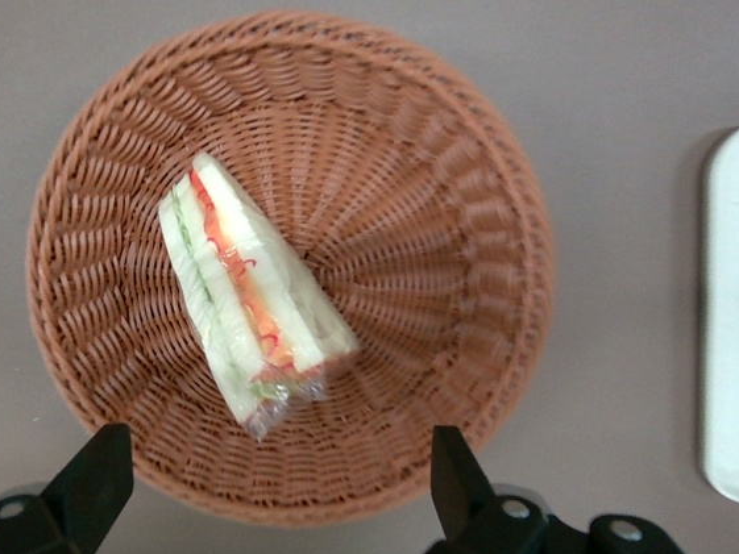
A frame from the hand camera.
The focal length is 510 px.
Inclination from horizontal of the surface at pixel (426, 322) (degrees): 4
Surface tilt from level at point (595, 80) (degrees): 0
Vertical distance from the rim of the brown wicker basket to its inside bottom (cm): 4.3
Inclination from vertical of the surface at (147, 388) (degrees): 28
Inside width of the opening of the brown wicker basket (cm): 27.4
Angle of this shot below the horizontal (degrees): 77
